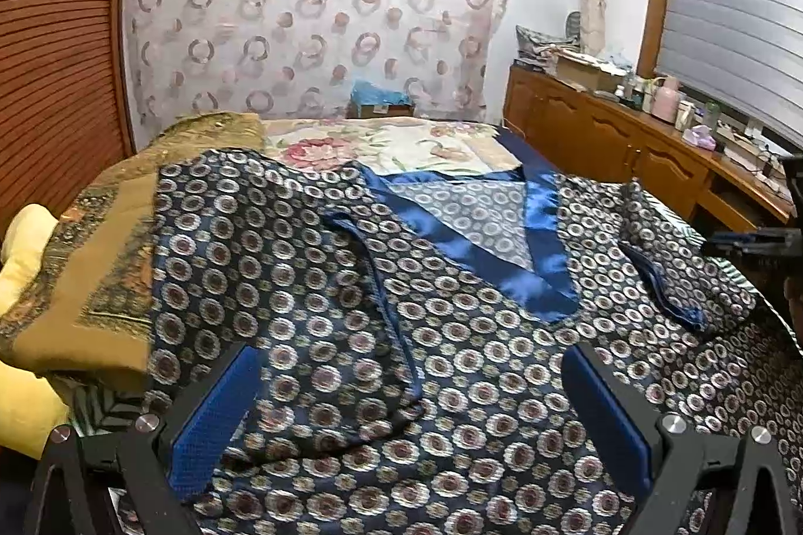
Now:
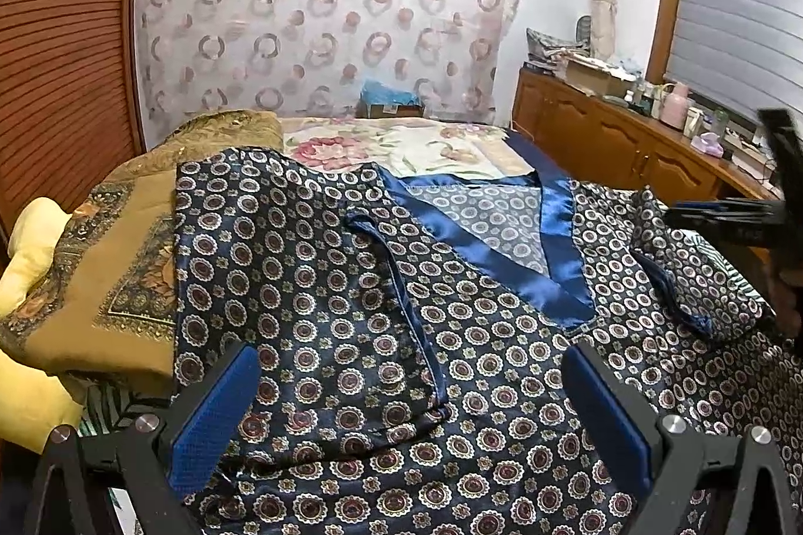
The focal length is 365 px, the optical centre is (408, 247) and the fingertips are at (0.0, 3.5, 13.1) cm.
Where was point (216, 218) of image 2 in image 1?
[194, 219]
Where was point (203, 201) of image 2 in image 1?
[181, 202]
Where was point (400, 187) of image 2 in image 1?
[381, 185]
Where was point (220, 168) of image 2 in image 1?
[200, 170]
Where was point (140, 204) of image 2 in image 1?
[123, 206]
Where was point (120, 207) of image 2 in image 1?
[105, 210]
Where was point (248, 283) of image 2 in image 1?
[225, 282]
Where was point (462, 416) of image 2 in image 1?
[439, 412]
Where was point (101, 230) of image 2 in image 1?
[86, 234]
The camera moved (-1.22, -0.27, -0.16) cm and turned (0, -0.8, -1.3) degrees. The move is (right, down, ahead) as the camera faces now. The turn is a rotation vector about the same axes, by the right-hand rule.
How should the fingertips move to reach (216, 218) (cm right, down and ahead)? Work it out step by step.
In image 1: (194, 219)
Lens distortion: too large to triangulate
Estimated depth ≈ 20.2 cm
Right of the camera ≈ -11.9 cm
Down from the camera ≈ -1.8 cm
From the fingertips = (right, down, depth) − fingertips = (-11.9, -1.8, 20.2) − (0.0, 3.5, 13.1) = (-11.9, -5.3, 7.1) cm
Between the fingers? no
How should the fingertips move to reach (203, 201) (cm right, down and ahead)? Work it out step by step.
In image 1: (181, 202)
Lens distortion: too large to triangulate
Estimated depth ≈ 21.1 cm
Right of the camera ≈ -13.5 cm
Down from the camera ≈ -3.1 cm
From the fingertips = (right, down, depth) − fingertips = (-13.5, -3.1, 21.1) − (0.0, 3.5, 13.1) = (-13.5, -6.6, 8.0) cm
Between the fingers? no
